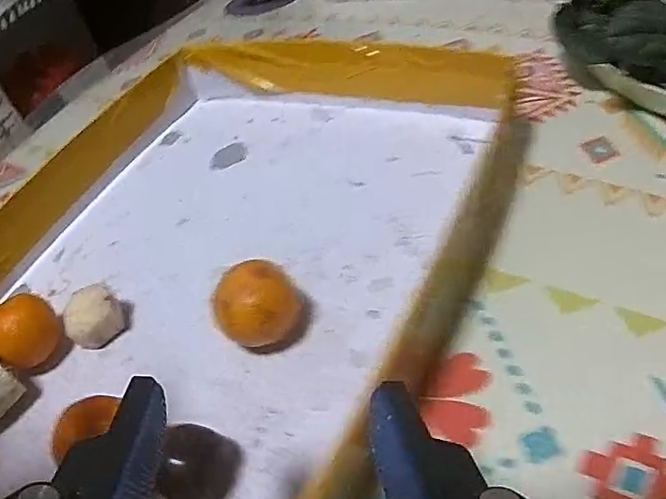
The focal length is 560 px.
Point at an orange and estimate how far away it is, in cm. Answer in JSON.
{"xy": [254, 300], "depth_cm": 20.1}
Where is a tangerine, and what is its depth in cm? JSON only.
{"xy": [87, 418], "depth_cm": 17.7}
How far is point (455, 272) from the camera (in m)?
0.191
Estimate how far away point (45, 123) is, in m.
0.461
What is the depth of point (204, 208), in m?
0.292
